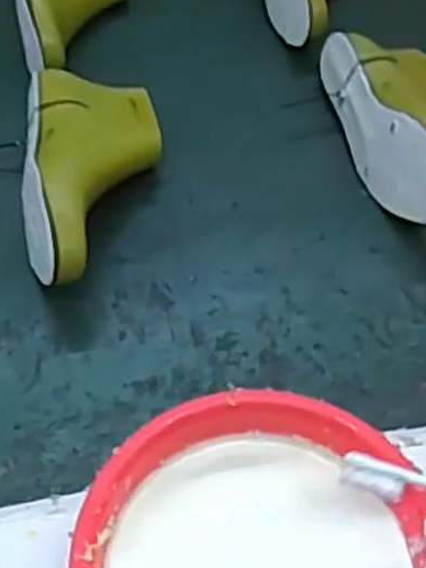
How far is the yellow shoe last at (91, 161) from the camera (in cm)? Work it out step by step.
Endpoints: (65, 70), (48, 286)
Real size ≈ 17.6 cm
Size in the image = √((65 − 48)² + (286 − 70)²) = 217 px
Focal length ≈ 790 px
Depth = focal length × real size / size in the image = 790 × 17.6 / 217 = 64.1 cm
